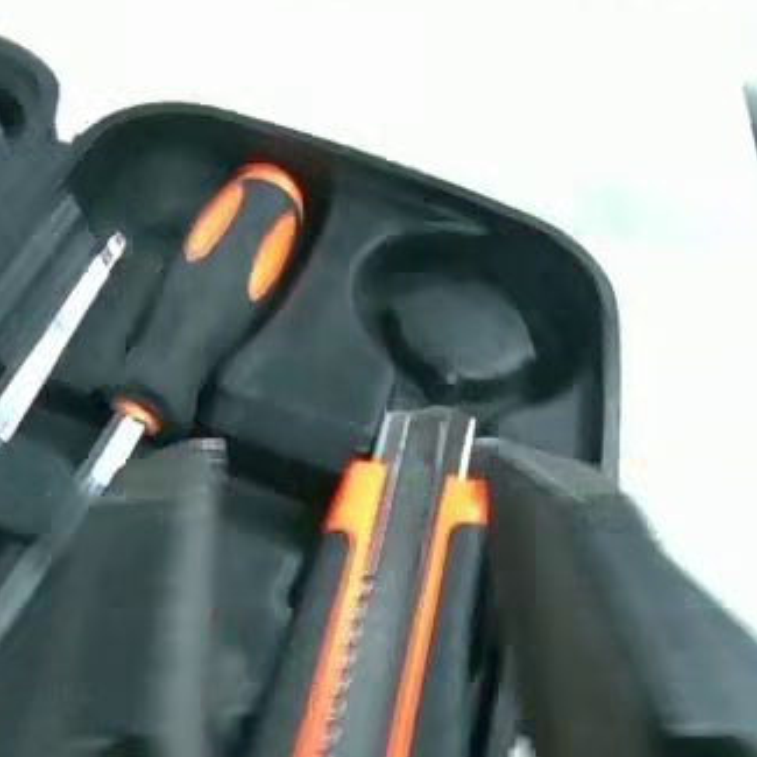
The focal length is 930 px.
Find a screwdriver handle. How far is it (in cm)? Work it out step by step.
Pixel: (236, 257)
Edge pixels: (168, 274), (252, 320)
Span in the image = sqrt((252 - 168)**2 + (320 - 274)**2) = 96 px
Physical span ~ 2.1 cm
Distance = focal length * physical span / span in the image = 930 * 2.1 / 96 = 20.3 cm
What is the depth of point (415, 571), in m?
0.164
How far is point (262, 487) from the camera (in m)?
0.188
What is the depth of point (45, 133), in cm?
22.1
